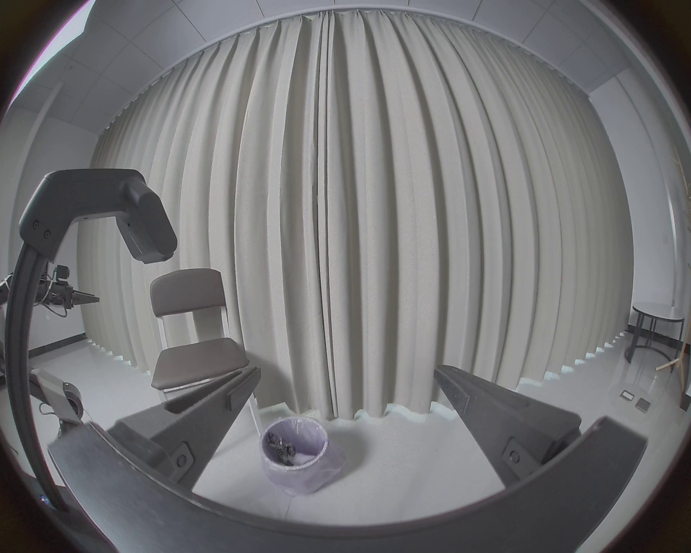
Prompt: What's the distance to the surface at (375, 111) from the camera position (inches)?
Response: ~27.3 inches.

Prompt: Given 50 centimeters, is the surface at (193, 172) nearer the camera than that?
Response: No.

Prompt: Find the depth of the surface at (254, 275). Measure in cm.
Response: ~82.8 centimeters.

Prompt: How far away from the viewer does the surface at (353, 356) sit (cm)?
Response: ~79.0 centimeters.

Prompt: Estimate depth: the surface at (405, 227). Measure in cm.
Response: ~76.7 centimeters.

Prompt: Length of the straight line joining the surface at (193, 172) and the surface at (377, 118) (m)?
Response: ~1.041 meters.

